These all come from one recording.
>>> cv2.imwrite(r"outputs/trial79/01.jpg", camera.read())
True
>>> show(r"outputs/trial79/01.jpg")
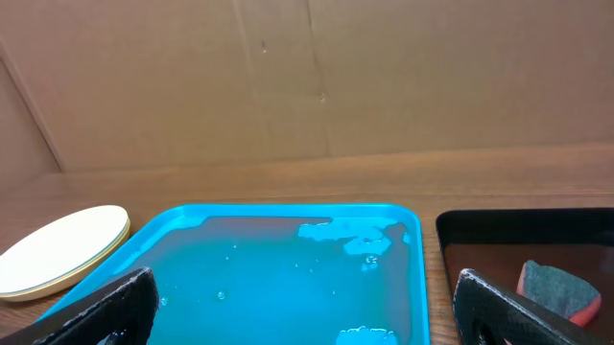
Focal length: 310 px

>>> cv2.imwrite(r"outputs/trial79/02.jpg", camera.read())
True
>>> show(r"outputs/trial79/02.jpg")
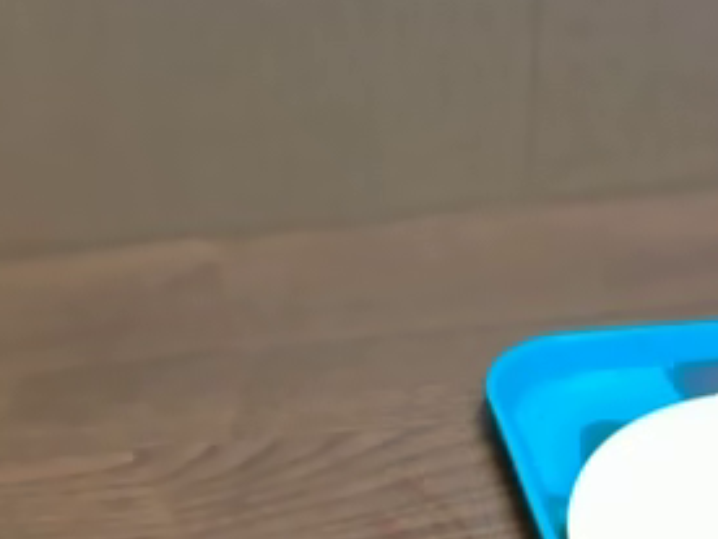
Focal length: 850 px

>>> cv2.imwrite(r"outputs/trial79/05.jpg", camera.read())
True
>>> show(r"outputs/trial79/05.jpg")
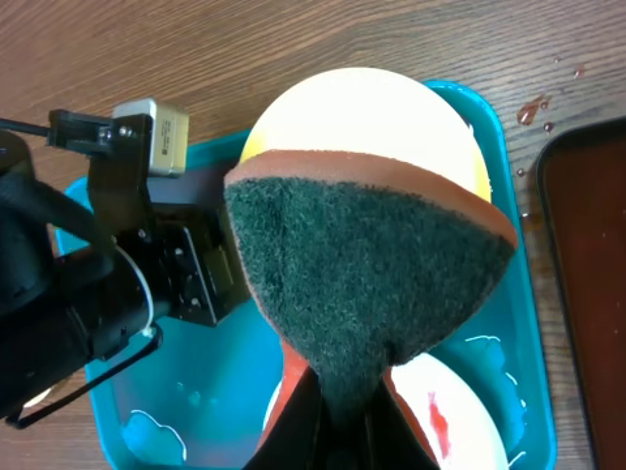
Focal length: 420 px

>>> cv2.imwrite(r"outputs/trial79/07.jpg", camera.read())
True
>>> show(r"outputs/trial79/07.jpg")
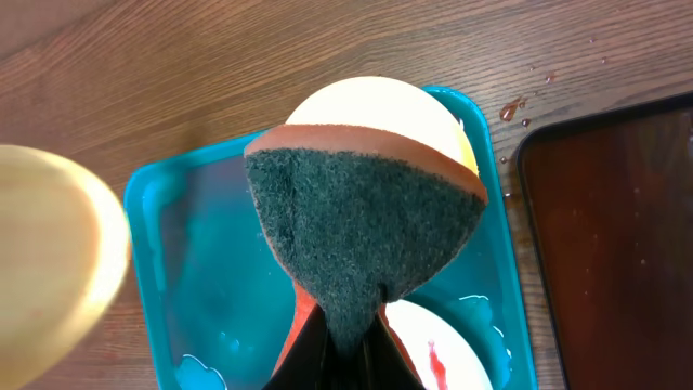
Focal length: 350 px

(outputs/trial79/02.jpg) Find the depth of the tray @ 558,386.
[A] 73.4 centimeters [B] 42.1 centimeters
B
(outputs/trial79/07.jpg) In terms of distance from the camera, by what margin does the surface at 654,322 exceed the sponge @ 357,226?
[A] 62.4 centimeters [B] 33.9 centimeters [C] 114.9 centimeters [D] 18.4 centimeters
D
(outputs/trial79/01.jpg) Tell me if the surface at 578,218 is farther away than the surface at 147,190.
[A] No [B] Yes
A
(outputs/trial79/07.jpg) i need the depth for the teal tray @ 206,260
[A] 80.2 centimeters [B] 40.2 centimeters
B
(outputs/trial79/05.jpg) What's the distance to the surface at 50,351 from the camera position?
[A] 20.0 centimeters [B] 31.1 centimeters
A
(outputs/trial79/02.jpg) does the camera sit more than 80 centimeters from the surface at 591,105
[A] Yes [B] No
B
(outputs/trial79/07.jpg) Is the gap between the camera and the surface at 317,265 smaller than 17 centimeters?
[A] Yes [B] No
A
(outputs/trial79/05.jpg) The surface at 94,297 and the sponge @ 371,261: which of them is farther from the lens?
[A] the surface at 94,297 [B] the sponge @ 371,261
A
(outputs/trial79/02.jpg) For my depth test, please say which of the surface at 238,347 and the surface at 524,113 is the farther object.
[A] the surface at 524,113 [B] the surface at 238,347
A
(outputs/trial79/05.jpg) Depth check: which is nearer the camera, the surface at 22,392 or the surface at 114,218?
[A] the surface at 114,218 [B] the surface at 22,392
B
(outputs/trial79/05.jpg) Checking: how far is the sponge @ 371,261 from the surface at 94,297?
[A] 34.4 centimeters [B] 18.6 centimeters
B
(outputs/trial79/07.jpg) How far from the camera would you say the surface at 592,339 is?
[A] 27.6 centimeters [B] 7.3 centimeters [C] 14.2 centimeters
A
